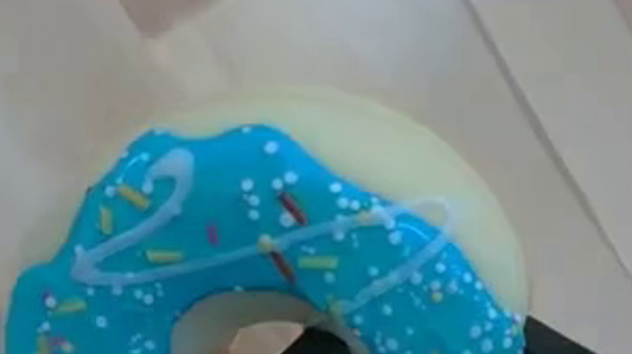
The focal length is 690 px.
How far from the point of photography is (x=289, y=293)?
8.9cm

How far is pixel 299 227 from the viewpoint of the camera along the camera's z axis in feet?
0.284

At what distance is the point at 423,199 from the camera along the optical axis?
0.287ft

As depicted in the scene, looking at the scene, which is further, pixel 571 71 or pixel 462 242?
pixel 571 71

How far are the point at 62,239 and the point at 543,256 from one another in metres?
0.170

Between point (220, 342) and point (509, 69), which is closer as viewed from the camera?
point (220, 342)

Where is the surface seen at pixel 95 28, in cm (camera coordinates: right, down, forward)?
(-6.0, -4.1, 19.8)

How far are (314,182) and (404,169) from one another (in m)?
0.012

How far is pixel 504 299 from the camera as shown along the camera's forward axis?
0.088m

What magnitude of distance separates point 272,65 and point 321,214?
127mm

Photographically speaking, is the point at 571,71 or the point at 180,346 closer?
the point at 180,346

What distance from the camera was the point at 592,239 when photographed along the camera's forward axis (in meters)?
0.226

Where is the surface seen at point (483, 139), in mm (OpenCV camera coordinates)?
(54, -12, 218)

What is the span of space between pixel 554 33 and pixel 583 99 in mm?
24

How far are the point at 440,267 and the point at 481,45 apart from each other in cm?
14.7

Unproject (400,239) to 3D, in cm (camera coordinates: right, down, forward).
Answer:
(1.1, 0.8, 8.5)

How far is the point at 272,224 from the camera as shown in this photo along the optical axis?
0.087 metres

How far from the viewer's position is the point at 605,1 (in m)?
0.225

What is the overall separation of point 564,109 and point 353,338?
0.528 feet

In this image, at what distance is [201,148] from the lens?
88mm

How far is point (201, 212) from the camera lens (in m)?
0.088
